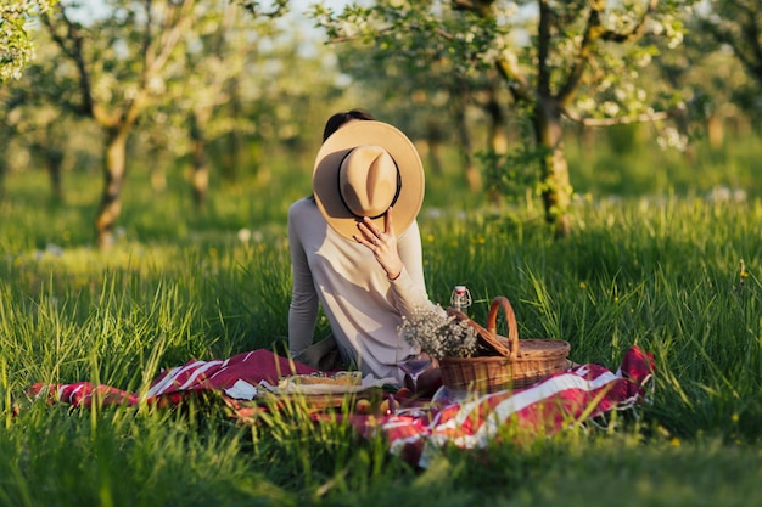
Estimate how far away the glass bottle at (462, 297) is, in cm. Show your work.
Edge pixels: (461, 285), (461, 312)
Actual size ≈ 12.2 cm
Size in pixels = 312 - 285 = 27 px
Focal length ≈ 1000 px
Depth = focal length · actual size / size in pixels = 1000 · 12.2 / 27 = 451.9 cm
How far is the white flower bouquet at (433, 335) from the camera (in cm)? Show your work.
Edge pixels: (404, 317), (475, 355)
Actual size ≈ 34.1 cm
Size in pixels = √((475 - 404)² + (355 - 317)²) = 81 px
Depth = focal length · actual size / size in pixels = 1000 · 34.1 / 81 = 421.0 cm
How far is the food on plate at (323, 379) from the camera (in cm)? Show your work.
Edge pixels: (286, 377), (361, 378)
Actual size ≈ 33.4 cm
Size in pixels = √((361 - 286)² + (378 - 377)²) = 75 px
Depth = focal length · actual size / size in pixels = 1000 · 33.4 / 75 = 445.3 cm
